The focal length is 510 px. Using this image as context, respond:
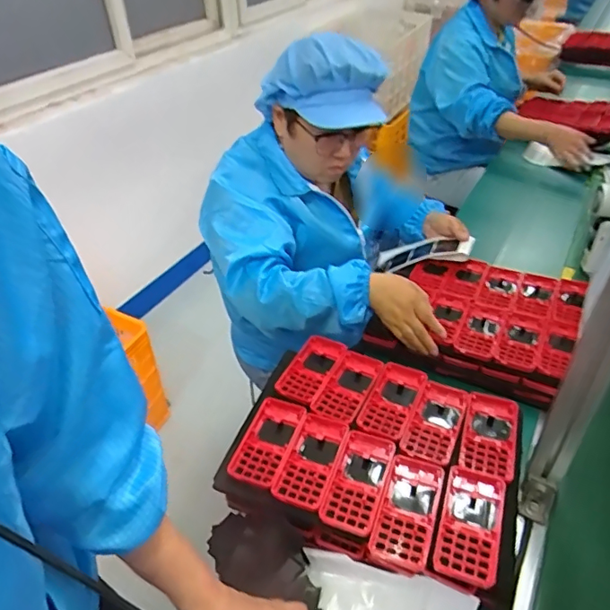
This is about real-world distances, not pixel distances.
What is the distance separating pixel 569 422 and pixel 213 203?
685 mm

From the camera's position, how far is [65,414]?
0.378 m

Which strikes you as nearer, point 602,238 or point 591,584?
point 591,584

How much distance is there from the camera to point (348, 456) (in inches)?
25.67

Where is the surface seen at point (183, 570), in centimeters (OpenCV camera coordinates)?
(-11.3, 24.6, 47.0)

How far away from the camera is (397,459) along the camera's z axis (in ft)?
2.079

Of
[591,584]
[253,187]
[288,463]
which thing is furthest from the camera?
[253,187]

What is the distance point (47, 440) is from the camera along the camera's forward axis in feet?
1.223

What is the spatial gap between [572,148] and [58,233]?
1597 mm

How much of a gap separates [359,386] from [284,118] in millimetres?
489

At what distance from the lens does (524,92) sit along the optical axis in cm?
209.1

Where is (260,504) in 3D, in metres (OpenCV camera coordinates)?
(-0.054, 0.244, 0.619)

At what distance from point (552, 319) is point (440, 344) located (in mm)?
217

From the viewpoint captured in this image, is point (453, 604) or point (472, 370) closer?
point (453, 604)

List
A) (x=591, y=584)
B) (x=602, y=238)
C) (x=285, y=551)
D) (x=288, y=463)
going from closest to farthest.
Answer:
1. (x=285, y=551)
2. (x=288, y=463)
3. (x=591, y=584)
4. (x=602, y=238)

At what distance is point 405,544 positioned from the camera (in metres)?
0.562

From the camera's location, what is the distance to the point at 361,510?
595mm

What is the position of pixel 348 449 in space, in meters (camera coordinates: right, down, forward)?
(0.056, 0.187, 0.655)

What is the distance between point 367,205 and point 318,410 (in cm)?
66.9

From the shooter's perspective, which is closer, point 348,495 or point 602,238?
point 348,495

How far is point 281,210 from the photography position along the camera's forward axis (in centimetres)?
93.1

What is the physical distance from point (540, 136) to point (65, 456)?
1.620 m

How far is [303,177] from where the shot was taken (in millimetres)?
960
